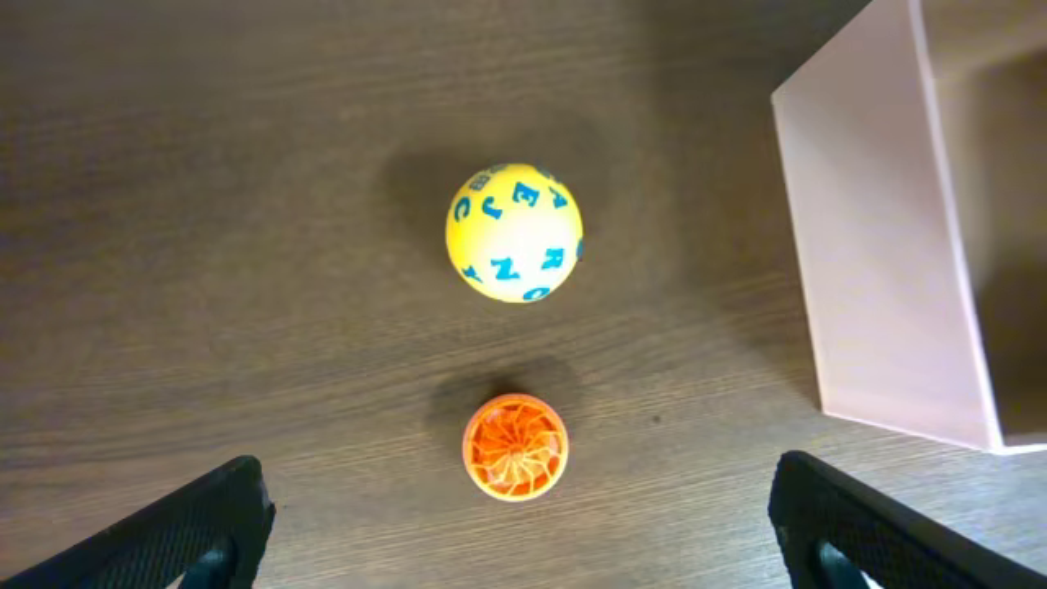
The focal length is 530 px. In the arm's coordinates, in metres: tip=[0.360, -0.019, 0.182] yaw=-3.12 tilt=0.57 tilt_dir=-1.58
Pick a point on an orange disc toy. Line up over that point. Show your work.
Orange disc toy: pixel (514, 444)
Where the gripper would land: (518, 401)
Offset right in the picture ≈ -0.001 m
Offset up in the picture ≈ -0.020 m
Picture right, in the arm's axes = (cos(yaw), sin(yaw)) = (cos(-3.12), sin(-3.12)) = (-1.000, -0.022)
Picture up, in the arm's axes = (-sin(yaw), cos(yaw)) = (0.022, -1.000)
Move = offset right × picture right + offset up × picture up = -0.001 × (-1.000, -0.022) + (-0.020) × (0.022, -1.000) = (0.001, 0.020) m
Goal = tip + move = (0.360, -0.019) + (0.001, 0.020) = (0.361, 0.001) m
Length of the move = √(0.001² + 0.020²) = 0.02002 m
Lined up already (within 0.02 m)? 0.02002 ≥ 0.02, so no
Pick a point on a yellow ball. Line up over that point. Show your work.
Yellow ball: pixel (514, 218)
Where the gripper would land: (518, 401)
Offset right in the picture ≈ -0.002 m
Offset up in the picture ≈ 0.082 m
Picture right, in the arm's axes = (cos(yaw), sin(yaw)) = (cos(-3.12), sin(-3.12)) = (-1.000, -0.022)
Picture up, in the arm's axes = (-sin(yaw), cos(yaw)) = (0.022, -1.000)
Move = offset right × picture right + offset up × picture up = -0.002 × (-1.000, -0.022) + 0.082 × (0.022, -1.000) = (0.004, -0.082) m
Goal = tip + move = (0.360, -0.019) + (0.004, -0.082) = (0.364, -0.101) m
Length of the move = √(0.004² + (-0.082)²) = 0.082 m
Lined up already (within 0.02 m)? 0.082 ≥ 0.02, so no
